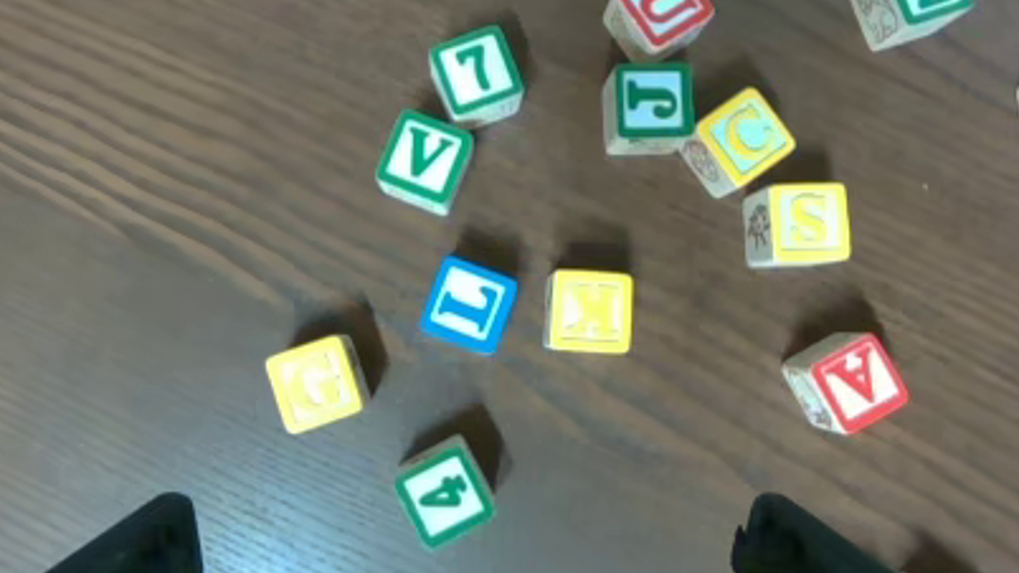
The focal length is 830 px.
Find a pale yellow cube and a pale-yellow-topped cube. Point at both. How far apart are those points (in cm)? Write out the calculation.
Pale yellow cube: at (797, 214), depth ≈ 31.6 cm
Pale-yellow-topped cube: at (589, 292), depth ≈ 31.2 cm
Difference across the image ≈ 8.6 cm
Depth difference = 31.6 - 31.2 = 0.4 cm
Distance = sqrt(difference across the image^2 + depth difference^2) = sqrt(8.6^2 + 0.4^2) = 8.6 cm
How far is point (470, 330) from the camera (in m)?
0.31
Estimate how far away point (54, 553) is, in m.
0.33
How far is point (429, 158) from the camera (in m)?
0.32
